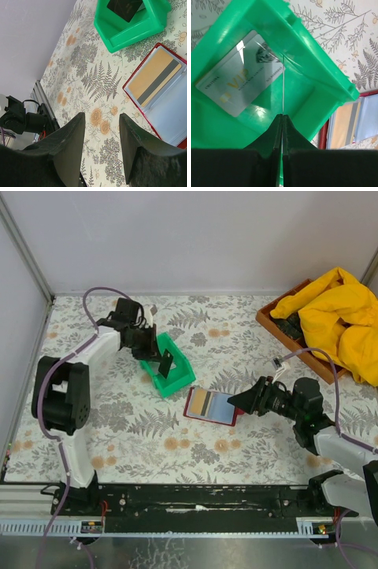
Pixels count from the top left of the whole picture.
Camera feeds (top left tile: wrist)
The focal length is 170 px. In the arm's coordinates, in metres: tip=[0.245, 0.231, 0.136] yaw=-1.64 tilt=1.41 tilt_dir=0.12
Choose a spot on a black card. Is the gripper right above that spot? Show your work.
Black card: at (125, 8)
Going straight down, the gripper lands at: (172, 135)
Offset right in the picture: about -0.029 m
Offset up in the picture: about 0.248 m
Picture right, in the arm's axes = (cos(yaw), sin(yaw)) = (cos(-1.64), sin(-1.64)) = (-0.069, -0.998)
Picture up, in the arm's axes = (-sin(yaw), cos(yaw)) = (0.998, -0.069)
Move = offset right * picture right + offset up * picture up = -0.029 * (-0.069, -0.998) + 0.248 * (0.998, -0.069) = (0.250, 0.012) m
Target = tip + move = (0.245, 0.231) + (0.250, 0.012) = (0.495, 0.243) m
Distance to move = sqrt(0.250^2 + 0.012^2) = 0.250 m
Lined up (within 0.02 m)? 0.250 >= 0.02, so no
